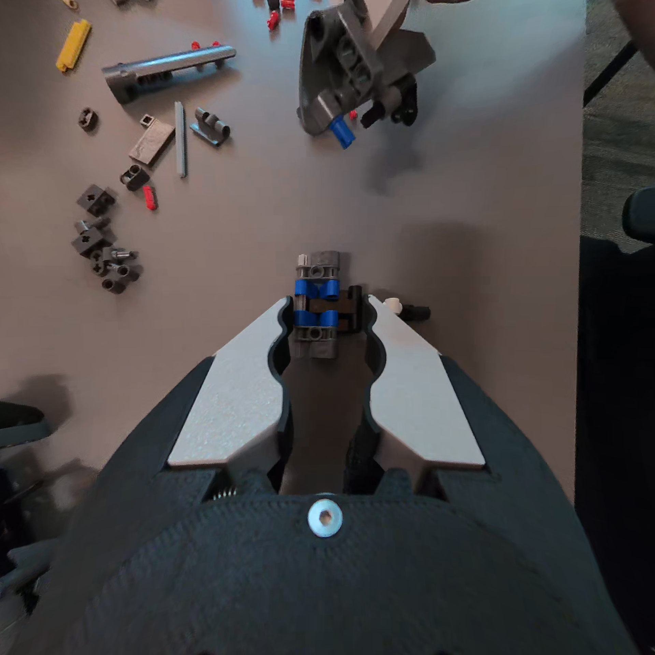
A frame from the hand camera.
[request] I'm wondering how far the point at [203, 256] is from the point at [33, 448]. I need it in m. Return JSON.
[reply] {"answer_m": 0.136}
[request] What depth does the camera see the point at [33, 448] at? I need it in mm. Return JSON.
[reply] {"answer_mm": 146}
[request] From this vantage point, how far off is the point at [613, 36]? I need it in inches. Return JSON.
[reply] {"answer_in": 45.1}
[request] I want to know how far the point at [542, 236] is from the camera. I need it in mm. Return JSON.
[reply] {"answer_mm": 169}
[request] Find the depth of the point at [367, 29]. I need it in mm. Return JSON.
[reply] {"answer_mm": 92}
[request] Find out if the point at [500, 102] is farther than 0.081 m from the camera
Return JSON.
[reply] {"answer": true}
